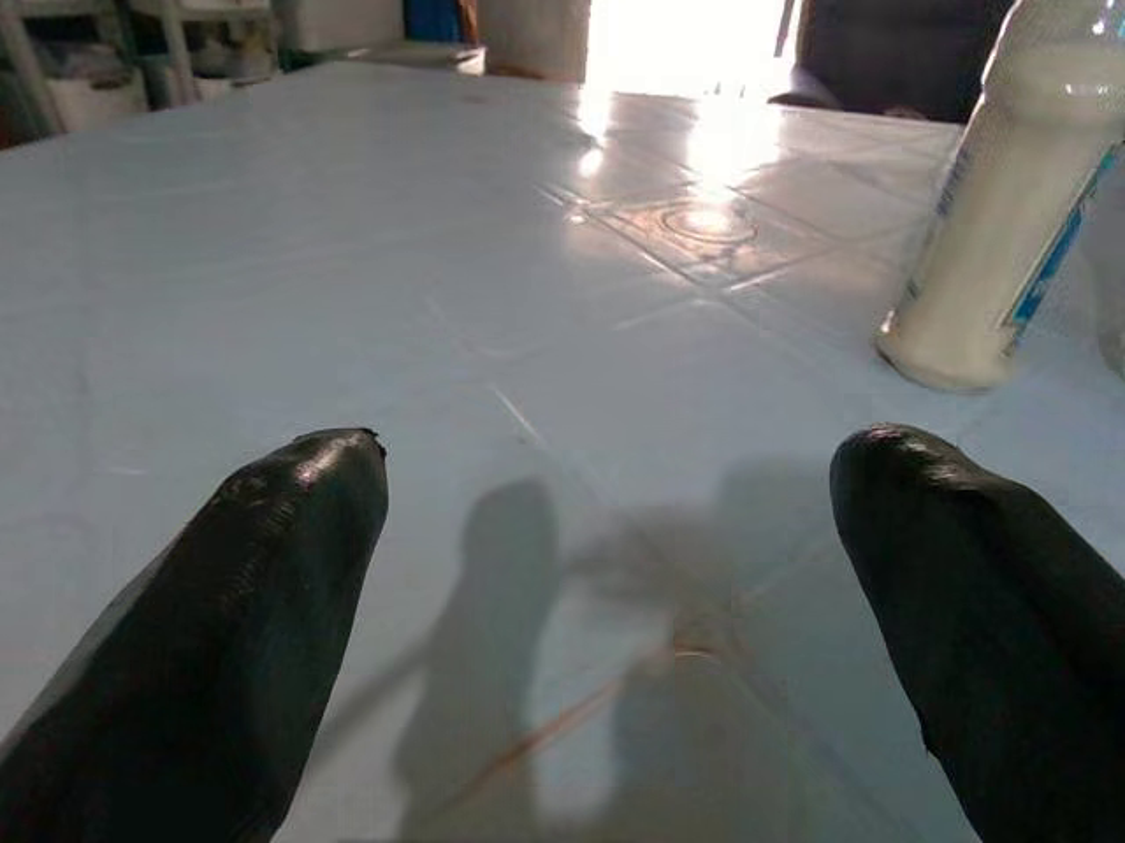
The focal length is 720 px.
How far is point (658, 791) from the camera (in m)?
0.12
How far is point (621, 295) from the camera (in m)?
0.29
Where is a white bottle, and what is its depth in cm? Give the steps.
Pixel: (1001, 213)
Endpoints: (951, 163), (1081, 215)
Apparent size = √((1081 − 951)² + (215 − 163)²) = 140 px
Actual size ≈ 4.1 cm
Depth = focal length × actual size / apparent size = 720 × 4.1 / 140 = 21.1 cm
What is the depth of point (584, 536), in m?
0.17
